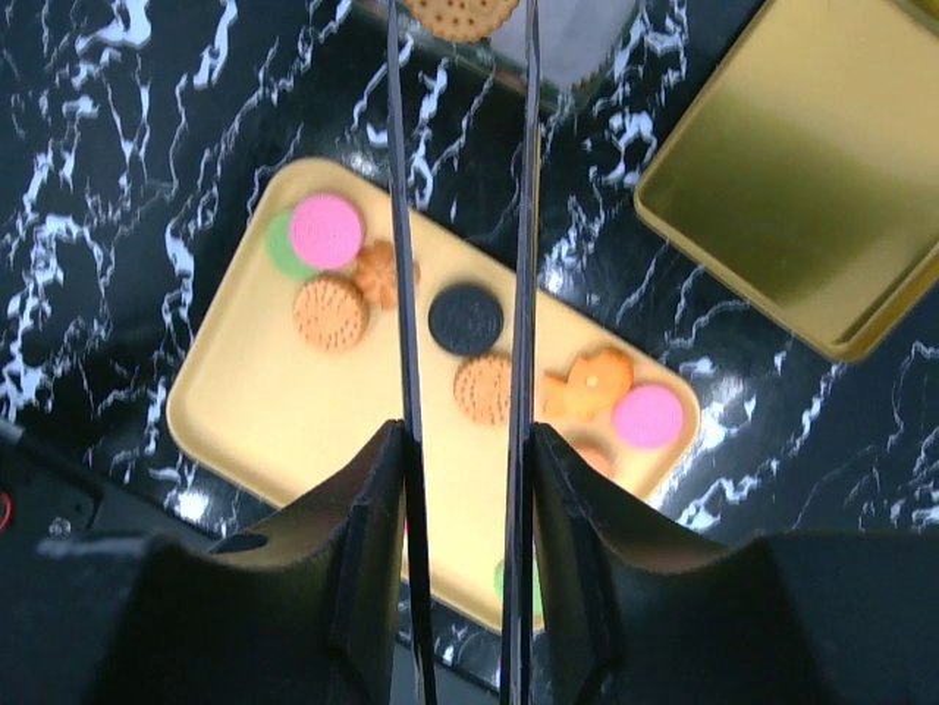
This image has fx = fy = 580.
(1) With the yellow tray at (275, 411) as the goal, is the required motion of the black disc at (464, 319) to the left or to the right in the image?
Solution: Left
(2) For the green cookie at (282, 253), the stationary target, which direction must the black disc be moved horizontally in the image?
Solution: Left
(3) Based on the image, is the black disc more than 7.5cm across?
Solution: No
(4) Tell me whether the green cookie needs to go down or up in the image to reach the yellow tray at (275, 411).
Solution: Down
